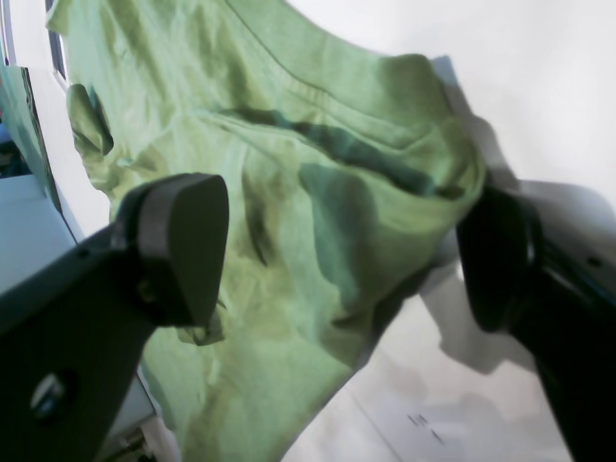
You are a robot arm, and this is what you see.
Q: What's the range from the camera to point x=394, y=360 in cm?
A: 14.3
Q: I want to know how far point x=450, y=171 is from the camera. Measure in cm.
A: 8.0
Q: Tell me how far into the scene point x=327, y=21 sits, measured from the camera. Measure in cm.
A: 11.5
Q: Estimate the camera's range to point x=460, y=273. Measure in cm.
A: 10.6
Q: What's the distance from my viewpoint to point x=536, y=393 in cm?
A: 10.1
